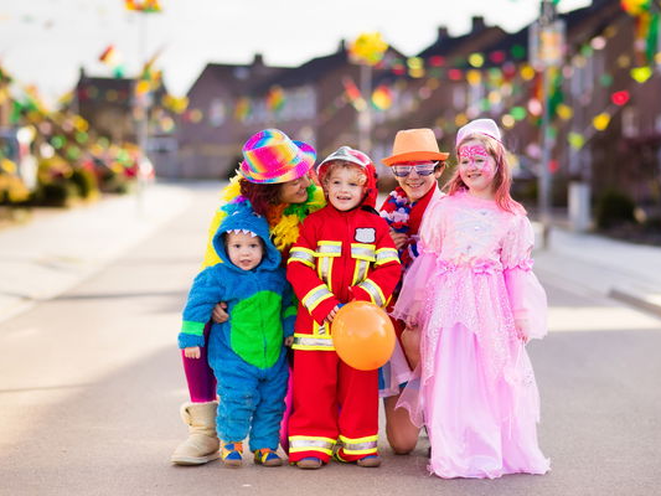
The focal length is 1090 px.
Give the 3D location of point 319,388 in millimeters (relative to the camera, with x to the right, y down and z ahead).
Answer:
(-56, 705, 5461)

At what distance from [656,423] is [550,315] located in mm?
5087

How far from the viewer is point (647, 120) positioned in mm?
33682

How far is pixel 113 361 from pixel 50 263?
877 cm

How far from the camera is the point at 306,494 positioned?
16.4 feet

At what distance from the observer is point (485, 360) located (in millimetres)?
5445

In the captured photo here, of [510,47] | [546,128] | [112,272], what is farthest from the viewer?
[510,47]

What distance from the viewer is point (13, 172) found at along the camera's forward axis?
33193mm

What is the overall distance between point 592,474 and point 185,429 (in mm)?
2356

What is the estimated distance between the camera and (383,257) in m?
5.49

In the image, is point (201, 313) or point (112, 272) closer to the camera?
point (201, 313)

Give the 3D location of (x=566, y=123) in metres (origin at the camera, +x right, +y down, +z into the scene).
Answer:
(8.74, -4.62, 40.46)

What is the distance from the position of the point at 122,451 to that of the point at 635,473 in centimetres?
267

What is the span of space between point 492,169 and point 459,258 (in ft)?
1.59

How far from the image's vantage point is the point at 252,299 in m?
5.46

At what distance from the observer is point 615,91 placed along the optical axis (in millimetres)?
36307

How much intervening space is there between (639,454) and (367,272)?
180 cm

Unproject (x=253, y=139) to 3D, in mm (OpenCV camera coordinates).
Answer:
(-397, -561, 5637)

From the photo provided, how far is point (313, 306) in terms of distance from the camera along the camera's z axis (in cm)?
532

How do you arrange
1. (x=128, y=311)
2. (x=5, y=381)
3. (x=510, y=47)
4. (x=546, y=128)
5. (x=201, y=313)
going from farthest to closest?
(x=510, y=47) → (x=546, y=128) → (x=128, y=311) → (x=5, y=381) → (x=201, y=313)

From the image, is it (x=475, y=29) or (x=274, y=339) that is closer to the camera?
(x=274, y=339)

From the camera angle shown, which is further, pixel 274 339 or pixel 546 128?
pixel 546 128

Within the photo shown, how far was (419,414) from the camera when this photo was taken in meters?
5.58
